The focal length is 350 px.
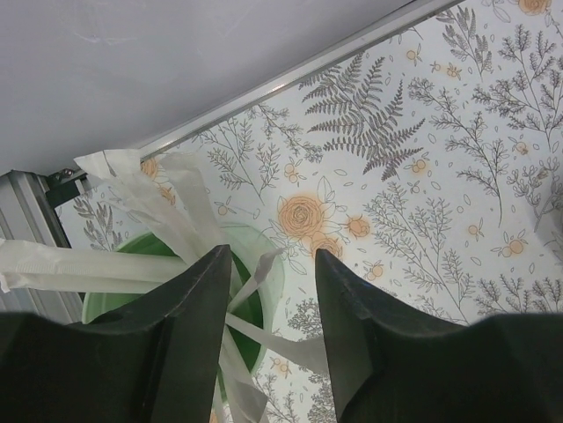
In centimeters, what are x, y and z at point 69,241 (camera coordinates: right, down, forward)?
(-21.2, 2.7, 35.4)

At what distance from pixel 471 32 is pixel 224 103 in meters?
0.25

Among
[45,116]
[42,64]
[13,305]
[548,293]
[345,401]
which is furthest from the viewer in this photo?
[13,305]

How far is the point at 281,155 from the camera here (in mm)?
339

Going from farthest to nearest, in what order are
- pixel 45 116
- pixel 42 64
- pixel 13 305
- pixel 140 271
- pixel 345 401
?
1. pixel 13 305
2. pixel 45 116
3. pixel 42 64
4. pixel 140 271
5. pixel 345 401

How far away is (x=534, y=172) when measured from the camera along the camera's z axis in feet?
1.05

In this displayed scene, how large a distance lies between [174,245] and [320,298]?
0.08 metres

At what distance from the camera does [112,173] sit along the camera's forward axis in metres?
0.14

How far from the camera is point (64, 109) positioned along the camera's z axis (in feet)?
0.92

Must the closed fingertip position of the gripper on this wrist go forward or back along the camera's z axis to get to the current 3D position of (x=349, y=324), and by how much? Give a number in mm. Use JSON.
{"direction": "back", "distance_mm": 65}

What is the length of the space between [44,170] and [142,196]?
305 millimetres

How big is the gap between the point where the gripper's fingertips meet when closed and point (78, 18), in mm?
184

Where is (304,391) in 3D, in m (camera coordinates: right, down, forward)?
(0.029, 0.171, 0.333)

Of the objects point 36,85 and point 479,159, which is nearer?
point 36,85

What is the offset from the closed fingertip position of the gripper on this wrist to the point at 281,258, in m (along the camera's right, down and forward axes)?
(0.008, 0.025, 0.188)

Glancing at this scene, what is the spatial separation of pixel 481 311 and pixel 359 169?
0.578ft

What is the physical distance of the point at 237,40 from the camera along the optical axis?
0.29 meters

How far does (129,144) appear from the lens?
0.39 metres

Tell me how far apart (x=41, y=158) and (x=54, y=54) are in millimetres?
160

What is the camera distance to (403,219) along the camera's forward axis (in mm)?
329

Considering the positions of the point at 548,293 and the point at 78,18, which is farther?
the point at 548,293

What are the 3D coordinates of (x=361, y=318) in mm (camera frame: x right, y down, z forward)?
(19, 23, 76)

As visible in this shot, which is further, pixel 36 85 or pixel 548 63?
pixel 548 63

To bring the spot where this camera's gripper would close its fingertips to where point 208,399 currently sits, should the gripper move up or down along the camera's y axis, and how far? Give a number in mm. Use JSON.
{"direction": "down", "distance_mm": 43}

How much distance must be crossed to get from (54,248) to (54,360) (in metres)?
0.14

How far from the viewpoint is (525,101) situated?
322mm

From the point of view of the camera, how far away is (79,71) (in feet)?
0.80
